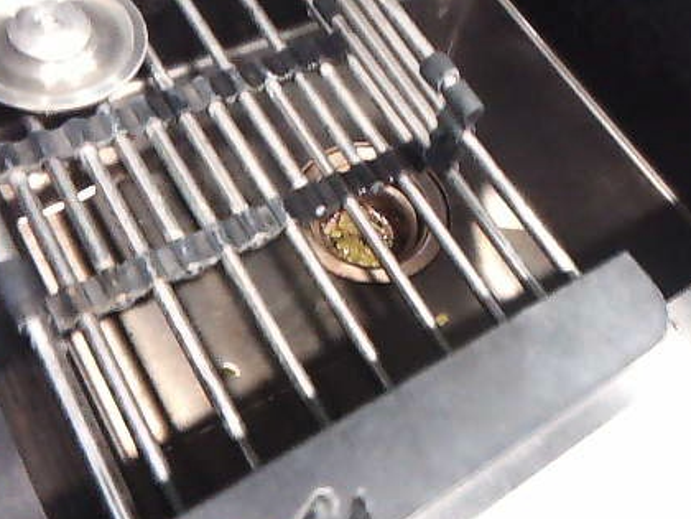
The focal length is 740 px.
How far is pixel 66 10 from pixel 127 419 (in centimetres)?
19.8

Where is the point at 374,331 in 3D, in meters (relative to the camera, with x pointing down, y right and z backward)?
(0.047, 0.019, -0.491)

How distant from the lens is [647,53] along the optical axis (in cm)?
52.0

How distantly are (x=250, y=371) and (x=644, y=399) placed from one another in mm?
260

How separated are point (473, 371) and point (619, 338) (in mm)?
57

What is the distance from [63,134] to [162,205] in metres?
0.059

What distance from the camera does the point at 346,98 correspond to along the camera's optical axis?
0.392 meters

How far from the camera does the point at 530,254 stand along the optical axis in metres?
0.518

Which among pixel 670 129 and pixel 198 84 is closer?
pixel 198 84

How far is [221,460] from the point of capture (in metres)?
0.439

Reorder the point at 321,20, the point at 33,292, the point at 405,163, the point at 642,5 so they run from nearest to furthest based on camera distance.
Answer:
the point at 33,292 → the point at 405,163 → the point at 321,20 → the point at 642,5

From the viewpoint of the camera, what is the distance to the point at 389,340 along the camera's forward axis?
48.9 centimetres

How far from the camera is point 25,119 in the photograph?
36.6 cm

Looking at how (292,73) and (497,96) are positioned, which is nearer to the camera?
(292,73)

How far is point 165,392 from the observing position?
451mm

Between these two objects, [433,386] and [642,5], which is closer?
[433,386]

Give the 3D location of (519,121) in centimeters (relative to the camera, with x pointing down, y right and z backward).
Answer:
(-10.8, 13.5, -56.8)

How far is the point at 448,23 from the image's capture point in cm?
60.7

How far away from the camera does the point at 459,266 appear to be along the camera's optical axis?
35.7 centimetres

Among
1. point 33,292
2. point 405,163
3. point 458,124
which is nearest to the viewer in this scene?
point 33,292

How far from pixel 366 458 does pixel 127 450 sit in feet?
0.669

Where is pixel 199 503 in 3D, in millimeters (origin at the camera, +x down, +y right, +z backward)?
(71, -42, -229)

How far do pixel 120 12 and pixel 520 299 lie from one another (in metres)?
0.305
